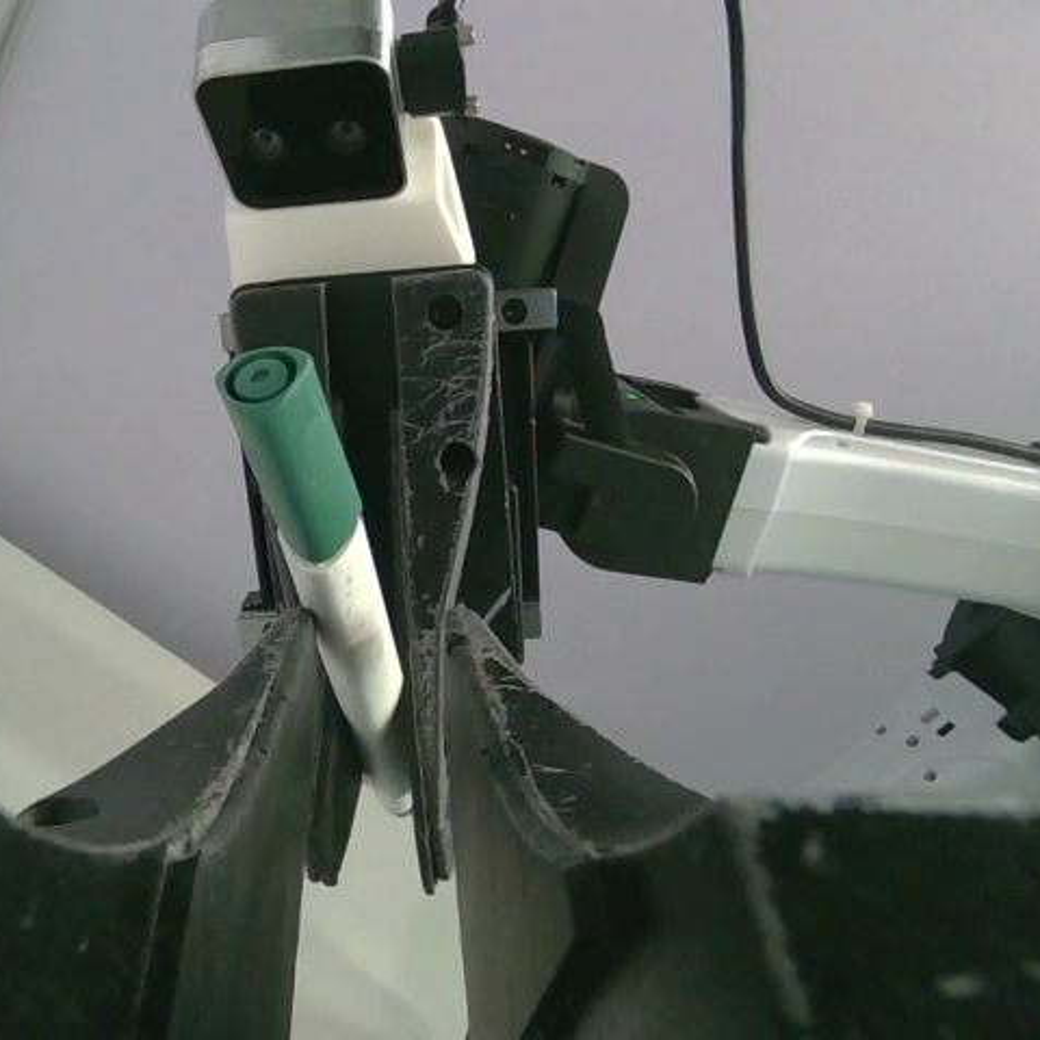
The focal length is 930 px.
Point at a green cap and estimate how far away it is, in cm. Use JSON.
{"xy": [271, 395], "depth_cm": 11.4}
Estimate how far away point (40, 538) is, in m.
0.844
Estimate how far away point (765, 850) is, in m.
0.033
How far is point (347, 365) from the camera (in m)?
0.213
